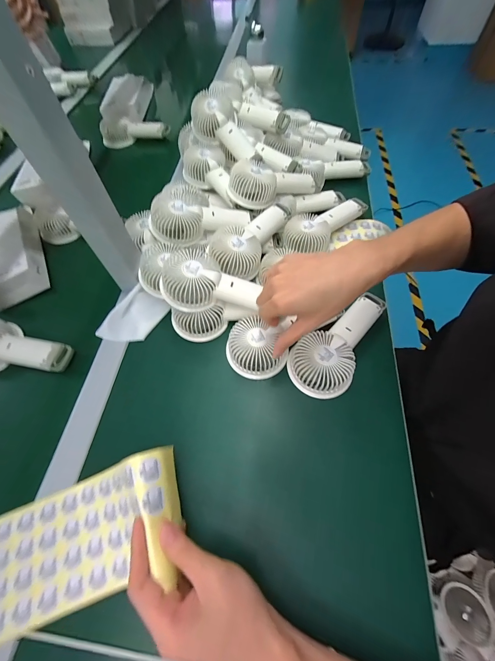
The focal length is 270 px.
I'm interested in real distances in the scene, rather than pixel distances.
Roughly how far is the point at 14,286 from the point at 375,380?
60.1 centimetres

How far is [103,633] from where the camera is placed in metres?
0.26

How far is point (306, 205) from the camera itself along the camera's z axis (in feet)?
1.68

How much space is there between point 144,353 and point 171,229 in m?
0.20

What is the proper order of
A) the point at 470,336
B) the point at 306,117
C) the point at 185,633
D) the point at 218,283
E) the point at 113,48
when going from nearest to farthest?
the point at 185,633
the point at 470,336
the point at 218,283
the point at 306,117
the point at 113,48

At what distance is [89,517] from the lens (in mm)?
298

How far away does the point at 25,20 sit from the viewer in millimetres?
775

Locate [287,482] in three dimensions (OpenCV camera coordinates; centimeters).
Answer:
(5.4, 20.2, 35.6)

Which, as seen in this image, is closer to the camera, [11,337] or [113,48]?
[11,337]

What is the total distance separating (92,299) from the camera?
0.50 metres

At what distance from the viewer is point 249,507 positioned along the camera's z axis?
32.4cm

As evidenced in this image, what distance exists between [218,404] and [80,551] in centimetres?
22.3

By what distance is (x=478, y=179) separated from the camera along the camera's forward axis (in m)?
1.61

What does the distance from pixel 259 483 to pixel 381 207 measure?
1673 millimetres

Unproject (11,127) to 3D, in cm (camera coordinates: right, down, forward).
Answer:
(-21.4, -18.3, 24.1)

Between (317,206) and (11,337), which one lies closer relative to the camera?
(11,337)

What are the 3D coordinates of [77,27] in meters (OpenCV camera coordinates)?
(-0.633, -1.124, 0.989)

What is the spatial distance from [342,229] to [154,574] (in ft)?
1.79

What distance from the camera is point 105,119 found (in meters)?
0.69

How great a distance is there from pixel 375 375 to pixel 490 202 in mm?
250

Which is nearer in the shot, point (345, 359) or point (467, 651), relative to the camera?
point (345, 359)

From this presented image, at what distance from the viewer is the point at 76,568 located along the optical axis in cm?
28.2

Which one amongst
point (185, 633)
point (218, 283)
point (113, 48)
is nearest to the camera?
point (185, 633)
